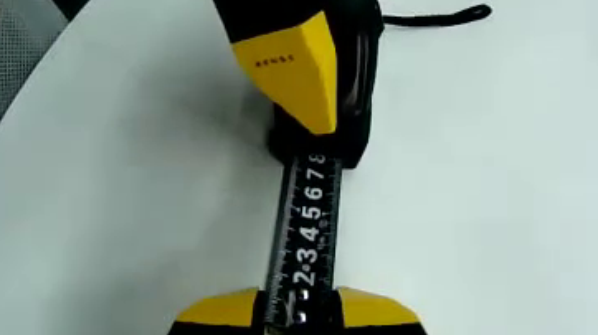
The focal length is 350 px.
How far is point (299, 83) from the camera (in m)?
0.12
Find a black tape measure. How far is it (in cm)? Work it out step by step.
Location: (308, 208)
Endpoints: (275, 243), (335, 247)
Size in pixels = √((335 − 275)² + (247 − 243)²) = 60 px
Real size ≈ 2.3 cm
Distance from the camera = focal length × real size ÷ size in pixels = 350 × 2.3 ÷ 60 = 13.4 cm
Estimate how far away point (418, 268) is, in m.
0.14
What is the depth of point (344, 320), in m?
0.08
